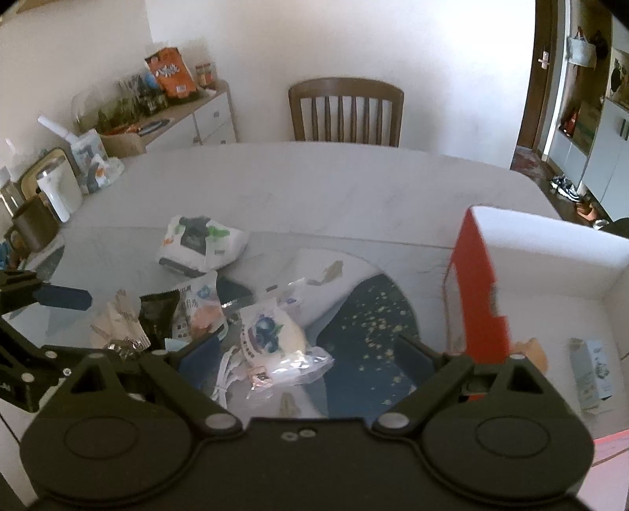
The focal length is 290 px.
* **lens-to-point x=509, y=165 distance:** 105.5 cm.
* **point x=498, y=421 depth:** 4.7 cm.
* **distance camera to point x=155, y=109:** 91.8 cm.
